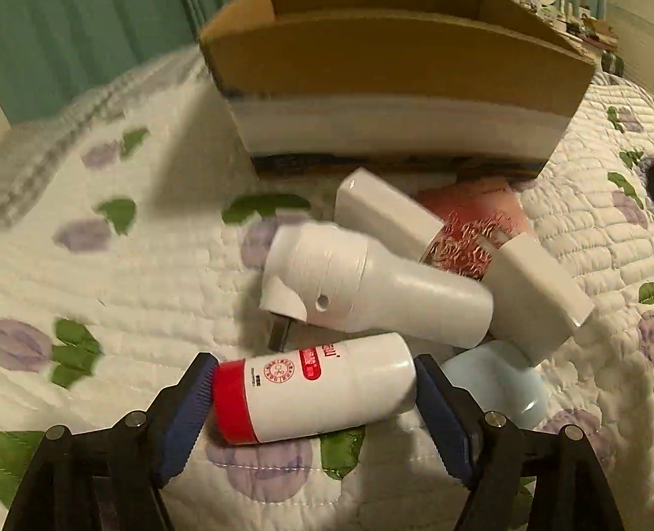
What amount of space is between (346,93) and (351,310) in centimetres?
10.4

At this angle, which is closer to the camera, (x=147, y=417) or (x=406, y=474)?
(x=147, y=417)

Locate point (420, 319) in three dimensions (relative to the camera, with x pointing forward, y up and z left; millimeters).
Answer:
(116, -21, -37)

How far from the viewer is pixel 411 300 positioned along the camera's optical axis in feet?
0.377

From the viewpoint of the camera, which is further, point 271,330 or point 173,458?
point 271,330

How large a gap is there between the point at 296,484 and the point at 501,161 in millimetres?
214

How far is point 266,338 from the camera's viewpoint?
133 millimetres

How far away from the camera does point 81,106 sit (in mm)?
362

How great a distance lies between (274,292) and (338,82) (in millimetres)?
103

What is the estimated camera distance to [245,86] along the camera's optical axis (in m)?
0.127

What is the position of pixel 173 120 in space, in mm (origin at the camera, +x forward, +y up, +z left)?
(227, 133, 136)

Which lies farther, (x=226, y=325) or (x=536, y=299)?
(x=226, y=325)

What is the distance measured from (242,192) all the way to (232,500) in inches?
6.67

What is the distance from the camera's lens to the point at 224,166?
19.8cm

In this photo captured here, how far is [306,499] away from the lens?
89 mm

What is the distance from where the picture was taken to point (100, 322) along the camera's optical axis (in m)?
0.122

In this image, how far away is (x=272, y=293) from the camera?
0.113 meters

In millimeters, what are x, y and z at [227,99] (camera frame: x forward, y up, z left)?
(135, 87, 50)

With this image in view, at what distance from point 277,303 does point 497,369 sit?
0.095 metres

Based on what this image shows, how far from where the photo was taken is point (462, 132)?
151 mm

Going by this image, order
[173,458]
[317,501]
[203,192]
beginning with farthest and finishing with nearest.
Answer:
[203,192] > [317,501] > [173,458]

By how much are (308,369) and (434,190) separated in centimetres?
13.9

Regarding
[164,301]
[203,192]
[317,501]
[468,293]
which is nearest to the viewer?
[317,501]
